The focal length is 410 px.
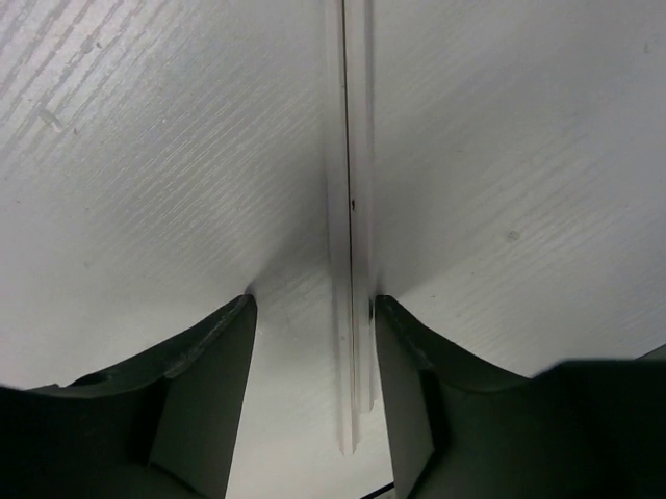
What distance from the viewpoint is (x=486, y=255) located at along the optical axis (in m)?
0.14

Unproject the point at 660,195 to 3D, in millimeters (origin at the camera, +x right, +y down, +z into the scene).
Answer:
(109, -20, 132)

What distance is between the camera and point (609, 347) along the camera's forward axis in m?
0.17

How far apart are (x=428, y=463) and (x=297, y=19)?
0.339 ft

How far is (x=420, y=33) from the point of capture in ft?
0.34

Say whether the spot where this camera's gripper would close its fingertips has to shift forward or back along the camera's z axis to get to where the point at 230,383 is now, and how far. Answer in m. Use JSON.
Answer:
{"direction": "back", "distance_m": 0.038}

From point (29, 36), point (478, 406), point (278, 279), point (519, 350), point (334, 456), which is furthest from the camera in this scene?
point (334, 456)

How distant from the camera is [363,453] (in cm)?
19.6

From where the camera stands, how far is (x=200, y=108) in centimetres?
11.2

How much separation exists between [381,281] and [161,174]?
0.261ft

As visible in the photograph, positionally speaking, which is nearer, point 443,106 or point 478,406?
point 478,406

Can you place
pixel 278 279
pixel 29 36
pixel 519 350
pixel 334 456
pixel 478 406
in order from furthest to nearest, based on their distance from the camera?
pixel 334 456 > pixel 519 350 > pixel 278 279 > pixel 29 36 > pixel 478 406

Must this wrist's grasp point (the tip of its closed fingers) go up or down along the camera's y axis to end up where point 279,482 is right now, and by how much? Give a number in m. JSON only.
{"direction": "down", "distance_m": 0.098}

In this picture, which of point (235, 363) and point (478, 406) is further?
point (235, 363)

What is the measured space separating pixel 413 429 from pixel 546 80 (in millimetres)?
100

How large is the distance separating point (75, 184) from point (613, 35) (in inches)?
6.17

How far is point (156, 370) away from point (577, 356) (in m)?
0.17

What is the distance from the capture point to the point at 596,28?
106mm

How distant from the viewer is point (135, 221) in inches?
5.04

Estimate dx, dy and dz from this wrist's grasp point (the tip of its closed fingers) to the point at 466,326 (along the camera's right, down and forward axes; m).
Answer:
(0.059, 0.010, 0.008)

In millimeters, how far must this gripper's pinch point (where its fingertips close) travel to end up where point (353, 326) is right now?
18

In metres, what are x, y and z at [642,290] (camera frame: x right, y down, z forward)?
(0.119, 0.013, 0.152)

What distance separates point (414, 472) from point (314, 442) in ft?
0.41

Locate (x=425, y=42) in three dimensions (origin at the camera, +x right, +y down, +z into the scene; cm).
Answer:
(2.5, -5.6, 10.6)

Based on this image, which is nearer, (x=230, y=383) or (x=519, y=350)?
(x=230, y=383)

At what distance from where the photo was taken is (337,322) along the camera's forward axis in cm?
15.3

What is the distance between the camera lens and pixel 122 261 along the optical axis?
135mm
